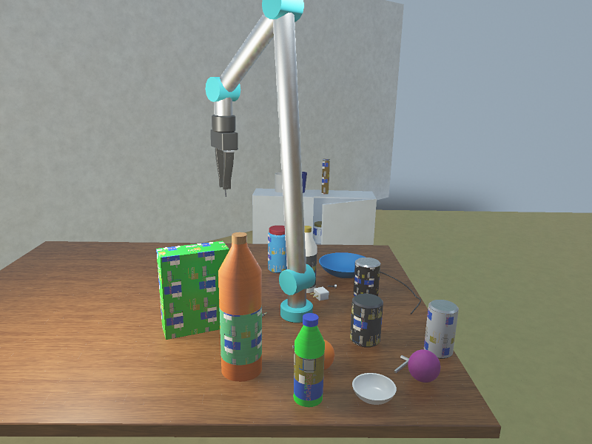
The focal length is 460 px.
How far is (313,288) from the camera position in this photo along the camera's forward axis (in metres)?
1.384

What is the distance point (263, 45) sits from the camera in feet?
3.697

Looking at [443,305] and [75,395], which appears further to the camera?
[443,305]

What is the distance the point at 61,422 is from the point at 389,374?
0.653 metres

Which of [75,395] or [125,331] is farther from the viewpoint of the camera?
[125,331]

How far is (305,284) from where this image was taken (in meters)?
1.190

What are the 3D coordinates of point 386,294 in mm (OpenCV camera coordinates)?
(272, 219, 1375)

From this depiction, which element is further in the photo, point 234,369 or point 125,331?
point 125,331

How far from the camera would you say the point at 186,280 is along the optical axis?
1.092 metres

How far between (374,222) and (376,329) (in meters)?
1.491

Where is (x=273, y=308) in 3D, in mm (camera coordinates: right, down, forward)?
(-63, 242, 1276)

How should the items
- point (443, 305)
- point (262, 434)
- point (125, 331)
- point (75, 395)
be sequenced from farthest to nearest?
point (125, 331), point (443, 305), point (75, 395), point (262, 434)

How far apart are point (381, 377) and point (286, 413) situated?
21.4 cm

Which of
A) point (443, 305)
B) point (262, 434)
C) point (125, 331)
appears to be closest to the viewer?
point (262, 434)

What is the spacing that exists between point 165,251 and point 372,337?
53.2 cm

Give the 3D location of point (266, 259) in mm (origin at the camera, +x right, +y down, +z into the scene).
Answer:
(-105, 134, 1637)

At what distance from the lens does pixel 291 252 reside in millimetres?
1170

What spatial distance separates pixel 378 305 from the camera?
1070 mm

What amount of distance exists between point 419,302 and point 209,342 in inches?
24.11

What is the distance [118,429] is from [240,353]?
260 mm

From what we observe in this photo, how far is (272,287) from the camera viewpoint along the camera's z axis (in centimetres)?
141.1

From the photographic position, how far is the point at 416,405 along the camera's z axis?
2.948 feet

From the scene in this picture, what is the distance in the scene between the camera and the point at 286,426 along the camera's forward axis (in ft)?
2.764
